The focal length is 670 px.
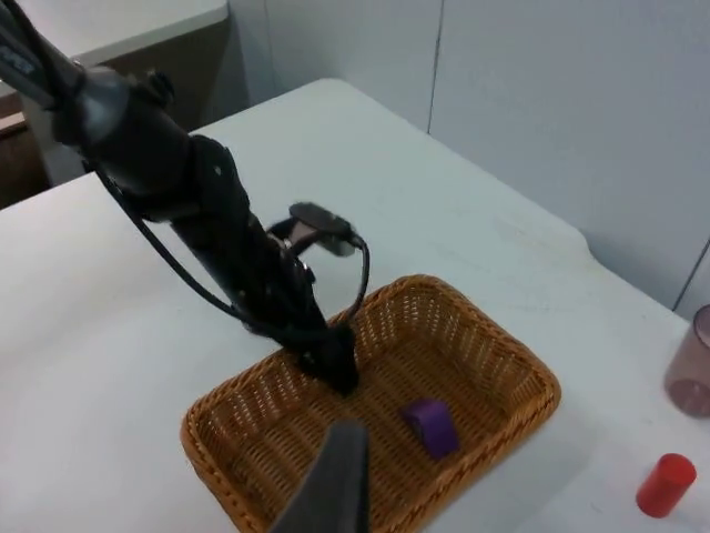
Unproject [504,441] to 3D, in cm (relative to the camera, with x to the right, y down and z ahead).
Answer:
(12.4, 12.8, 56.0)

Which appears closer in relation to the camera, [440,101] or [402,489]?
[402,489]

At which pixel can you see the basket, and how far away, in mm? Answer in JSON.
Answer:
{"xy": [533, 376], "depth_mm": 611}

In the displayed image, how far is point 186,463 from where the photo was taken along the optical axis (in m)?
0.608

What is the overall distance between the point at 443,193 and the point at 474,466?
17.34 inches

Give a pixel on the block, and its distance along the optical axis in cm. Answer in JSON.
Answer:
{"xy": [429, 425], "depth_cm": 60.1}

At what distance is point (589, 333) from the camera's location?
0.728m

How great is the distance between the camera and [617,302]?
2.495 feet

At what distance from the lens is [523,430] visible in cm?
56.9

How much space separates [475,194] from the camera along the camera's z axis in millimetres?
893

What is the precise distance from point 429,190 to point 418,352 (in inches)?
11.30

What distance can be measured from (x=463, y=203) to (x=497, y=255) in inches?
4.10

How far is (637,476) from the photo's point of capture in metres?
0.610

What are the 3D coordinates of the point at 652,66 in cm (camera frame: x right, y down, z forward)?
(29.1, -21.4, 66.5)

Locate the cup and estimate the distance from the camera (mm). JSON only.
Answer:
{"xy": [689, 360], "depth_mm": 624}

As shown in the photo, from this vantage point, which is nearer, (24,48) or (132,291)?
(24,48)

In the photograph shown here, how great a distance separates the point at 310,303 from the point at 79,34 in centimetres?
89.3

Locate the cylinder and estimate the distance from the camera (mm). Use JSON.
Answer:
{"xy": [666, 485], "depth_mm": 550}

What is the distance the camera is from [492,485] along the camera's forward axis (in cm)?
59.9

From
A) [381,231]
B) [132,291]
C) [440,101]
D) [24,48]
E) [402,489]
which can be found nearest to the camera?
[24,48]

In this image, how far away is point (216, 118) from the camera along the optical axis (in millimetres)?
1577
